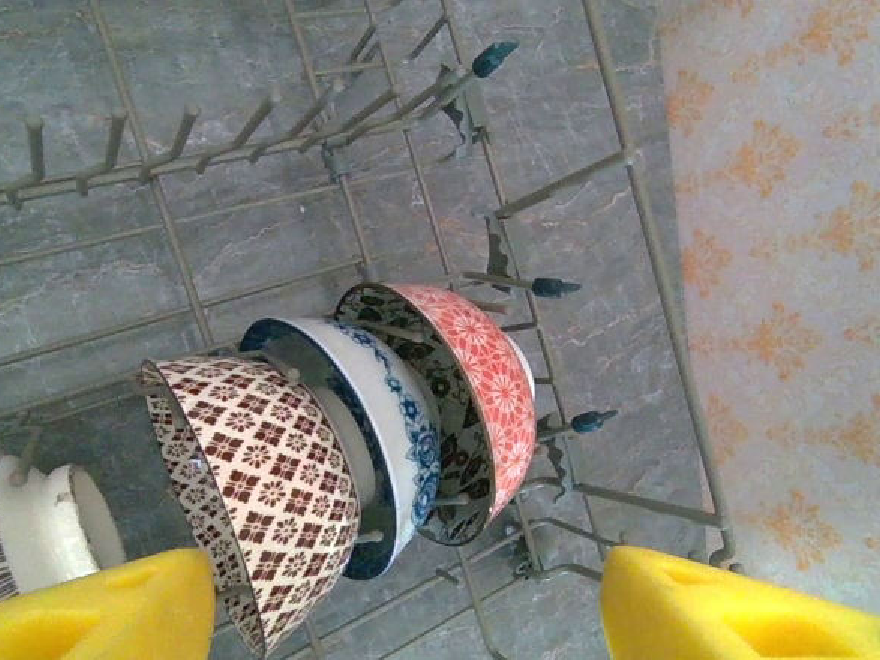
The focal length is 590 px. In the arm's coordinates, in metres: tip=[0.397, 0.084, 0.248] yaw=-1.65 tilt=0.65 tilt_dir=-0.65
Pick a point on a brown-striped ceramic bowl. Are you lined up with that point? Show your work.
Brown-striped ceramic bowl: at (255, 461)
Where the gripper would land if lowered straight down: (292, 493)
Gap right in the picture ≈ -0.012 m
Gap up in the picture ≈ 0.010 m
Picture right, in the arm's axes = (cos(yaw), sin(yaw)) = (cos(-1.65), sin(-1.65)) = (-0.079, -0.997)
Picture up, in the arm's axes = (-sin(yaw), cos(yaw)) = (0.997, -0.079)
Move = gap right × picture right + gap up × picture up = -0.012 × (-0.079, -0.997) + 0.010 × (0.997, -0.079) = (0.011, 0.011) m
Goal = tip + move = (0.397, 0.084) + (0.011, 0.011) = (0.408, 0.095) m
Distance to move = √(0.011² + 0.011²) = 0.016 m
Lined up (within 0.02 m)? 0.016 < 0.02, so yes
